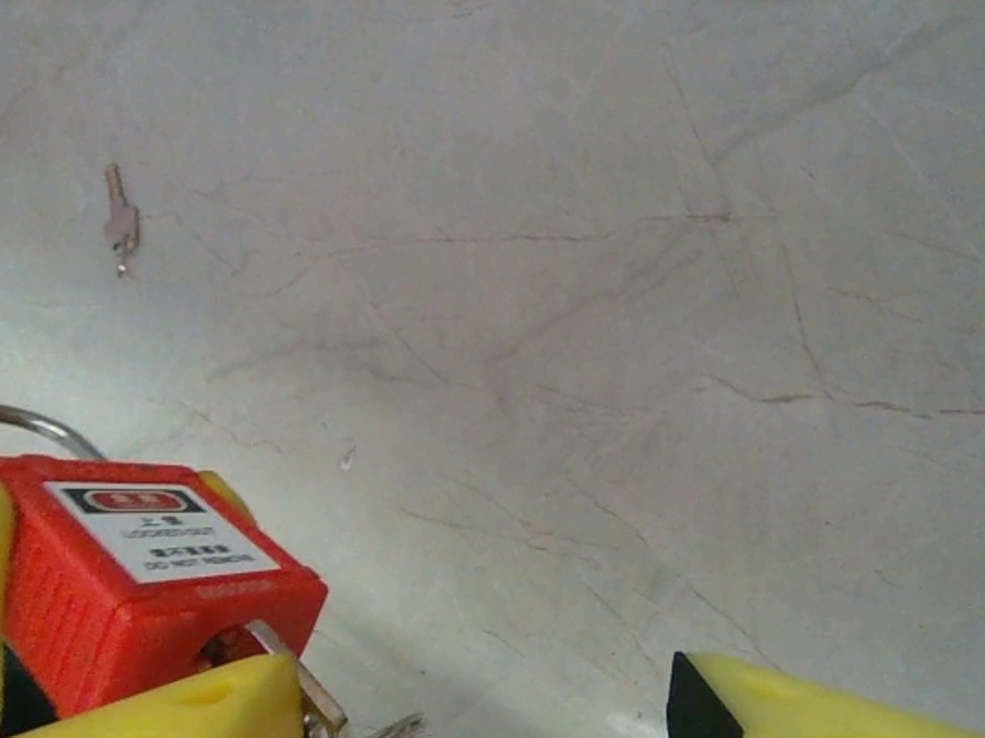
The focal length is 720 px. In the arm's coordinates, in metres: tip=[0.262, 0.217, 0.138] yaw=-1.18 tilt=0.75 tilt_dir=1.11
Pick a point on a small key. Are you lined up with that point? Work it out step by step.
Small key: at (123, 215)
Going straight down, the gripper lands at: (722, 573)
Offset right in the image ≈ -0.294 m
Offset up in the image ≈ 0.164 m
Image right, in the arm's axes = (cos(yaw), sin(yaw)) = (cos(-1.18), sin(-1.18)) = (0.381, -0.925)
Image up, in the arm's axes = (-sin(yaw), cos(yaw)) = (0.925, 0.381)
Move = offset right × image right + offset up × image up = -0.294 × (0.381, -0.925) + 0.164 × (0.925, 0.381) = (0.040, 0.334) m
Target = tip + move = (0.262, 0.217) + (0.040, 0.334) = (0.302, 0.551) m
Distance to move = √(0.040² + 0.334²) = 0.336 m
Lined up (within 0.02 m)? 0.336 ≥ 0.02, so no
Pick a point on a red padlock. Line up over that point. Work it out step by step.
Red padlock: at (143, 568)
Going straight down, the gripper lands at: (722, 573)
Offset right in the image ≈ -0.045 m
Offset up in the image ≈ 0.015 m
Image right, in the arm's axes = (cos(yaw), sin(yaw)) = (cos(-1.18), sin(-1.18)) = (0.381, -0.925)
Image up, in the arm's axes = (-sin(yaw), cos(yaw)) = (0.925, 0.381)
Move = offset right × image right + offset up × image up = -0.045 × (0.381, -0.925) + 0.015 × (0.925, 0.381) = (-0.003, 0.047) m
Target = tip + move = (0.262, 0.217) + (-0.003, 0.047) = (0.259, 0.264) m
Distance to move = √((-0.003)² + 0.047²) = 0.047 m
Lined up to begin with (within 0.02 m)? 0.047 ≥ 0.02, so no
